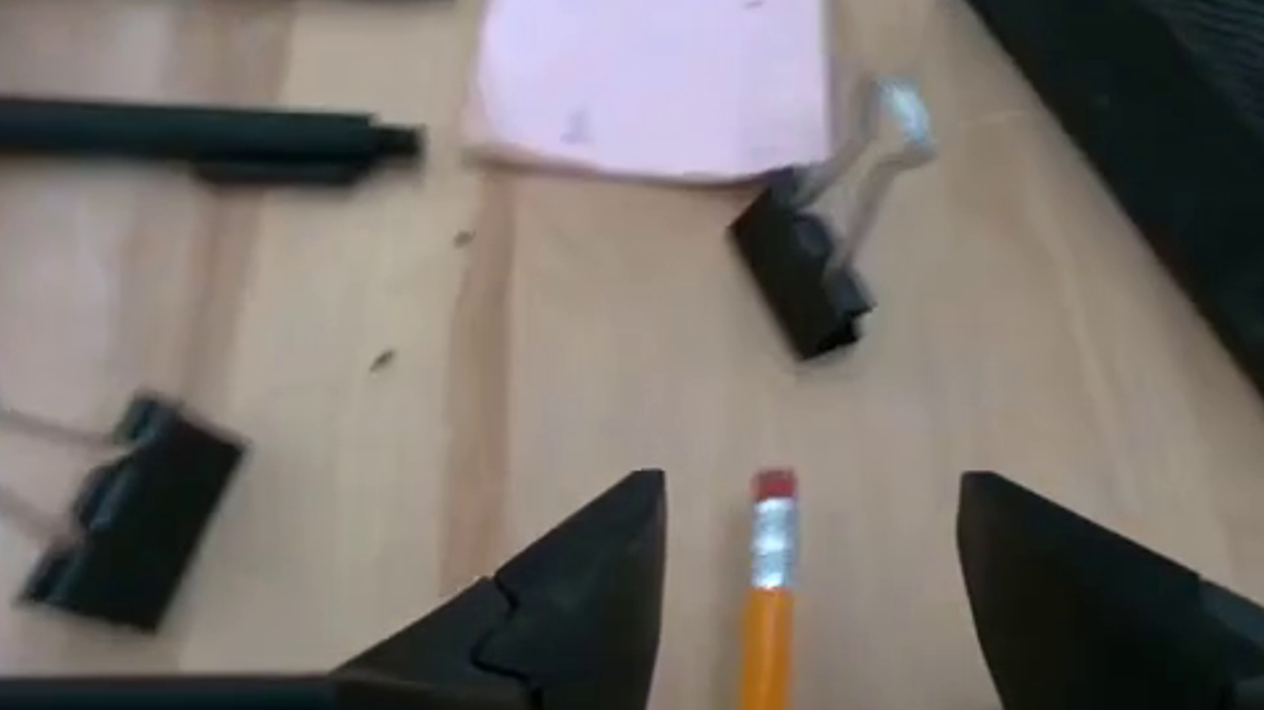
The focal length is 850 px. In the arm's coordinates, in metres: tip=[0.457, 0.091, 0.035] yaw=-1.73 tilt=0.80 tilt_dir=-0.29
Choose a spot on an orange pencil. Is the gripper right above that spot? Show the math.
Orange pencil: pixel (766, 645)
Spot straight below the gripper: (763, 558)
Gap right in the image: about 0.000 m
Gap up in the image: about -0.013 m
Image right, in the arm's axes = (cos(yaw), sin(yaw)) = (cos(-1.73), sin(-1.73)) = (-0.159, -0.987)
Image up, in the arm's axes = (-sin(yaw), cos(yaw)) = (0.987, -0.159)
Move = gap right * image right + gap up * image up = 0.000 * (-0.159, -0.987) + (-0.013) * (0.987, -0.159) = (-0.013, 0.002) m
Target = tip + move = (0.457, 0.091) + (-0.013, 0.002) = (0.444, 0.093) m
Length of the move = sqrt((-0.013)^2 + 0.002^2) = 0.013 m
Lined up (within 0.02 m)? 0.013 < 0.02, so yes
